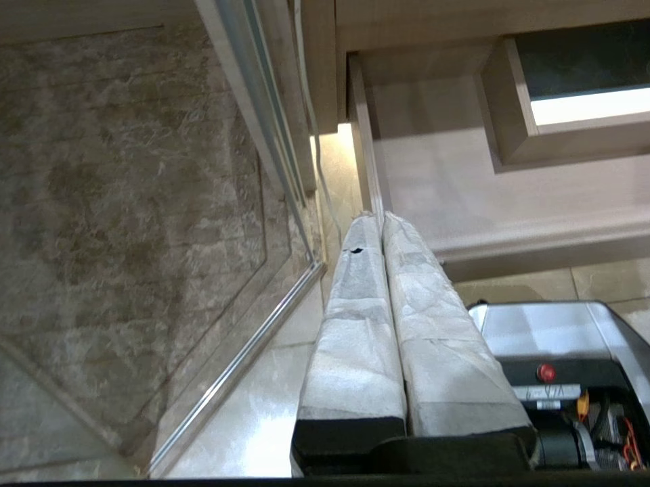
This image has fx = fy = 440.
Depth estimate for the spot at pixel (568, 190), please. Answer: 788 millimeters.
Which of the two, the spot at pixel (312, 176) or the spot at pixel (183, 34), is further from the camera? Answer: The spot at pixel (183, 34).
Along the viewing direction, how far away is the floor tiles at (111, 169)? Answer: 1060 millimeters.
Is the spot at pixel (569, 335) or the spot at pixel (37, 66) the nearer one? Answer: The spot at pixel (569, 335).
